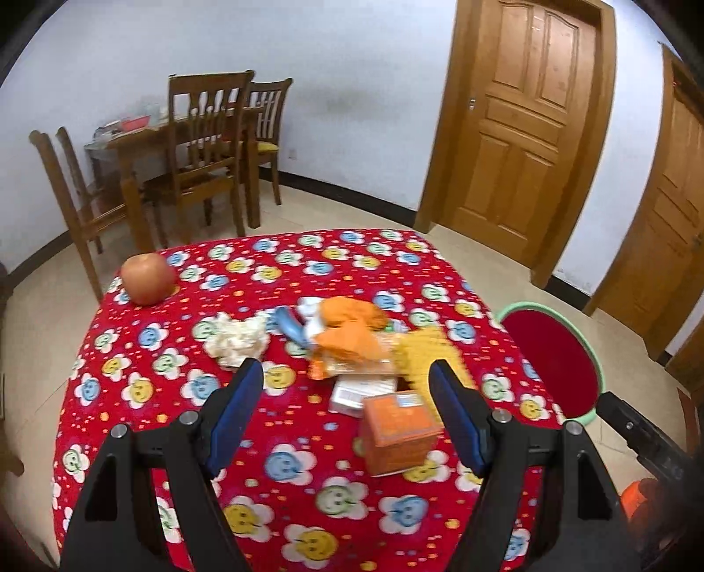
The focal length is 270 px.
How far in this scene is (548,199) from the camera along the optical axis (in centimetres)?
131.6

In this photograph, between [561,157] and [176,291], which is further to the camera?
[561,157]

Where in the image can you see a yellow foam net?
[429, 357]

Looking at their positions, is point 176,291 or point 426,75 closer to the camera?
point 176,291

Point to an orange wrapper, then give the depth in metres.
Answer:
[348, 330], 0.207 metres

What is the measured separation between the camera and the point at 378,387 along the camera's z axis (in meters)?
0.222

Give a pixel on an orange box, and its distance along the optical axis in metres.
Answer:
[398, 434], 0.154 metres

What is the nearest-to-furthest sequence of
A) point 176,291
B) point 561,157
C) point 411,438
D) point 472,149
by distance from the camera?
point 411,438, point 176,291, point 561,157, point 472,149

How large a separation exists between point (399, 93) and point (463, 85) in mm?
407

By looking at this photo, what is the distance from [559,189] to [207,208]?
2.288 meters

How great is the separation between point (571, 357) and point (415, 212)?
1.492 m

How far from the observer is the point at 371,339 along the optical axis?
212 mm

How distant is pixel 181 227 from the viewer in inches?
41.01

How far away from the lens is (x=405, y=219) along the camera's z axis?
1.773 meters

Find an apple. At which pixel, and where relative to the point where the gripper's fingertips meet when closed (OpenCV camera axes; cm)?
[148, 278], offset (-24.6, -5.0, 13.4)

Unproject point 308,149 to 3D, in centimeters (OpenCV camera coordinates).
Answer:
(-31.7, -109.6, 188.3)

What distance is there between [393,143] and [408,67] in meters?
0.532

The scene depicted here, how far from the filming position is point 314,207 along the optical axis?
6.158ft

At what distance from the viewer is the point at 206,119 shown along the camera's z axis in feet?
2.727

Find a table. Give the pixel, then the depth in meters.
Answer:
(308, 484), 0.164 meters

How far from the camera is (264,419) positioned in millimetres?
205

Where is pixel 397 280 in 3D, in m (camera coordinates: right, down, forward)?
(0.067, -0.014, 0.373)

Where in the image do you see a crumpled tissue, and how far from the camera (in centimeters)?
(238, 341), 21.5 centimeters
